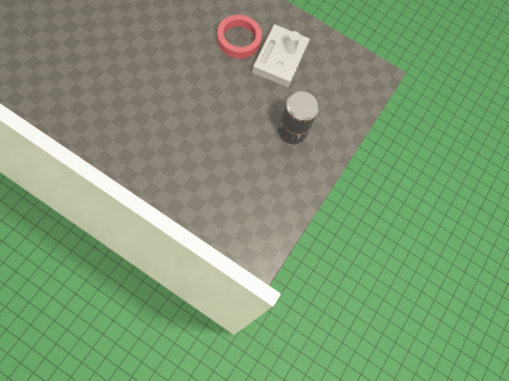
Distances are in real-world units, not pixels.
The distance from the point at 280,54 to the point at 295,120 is 23 cm.
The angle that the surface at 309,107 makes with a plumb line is 90 deg.
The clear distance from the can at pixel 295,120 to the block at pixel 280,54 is 8 cm.
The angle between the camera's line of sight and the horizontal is 70 deg.
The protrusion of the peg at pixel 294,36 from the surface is 5 cm.
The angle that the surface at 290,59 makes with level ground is 1 deg.
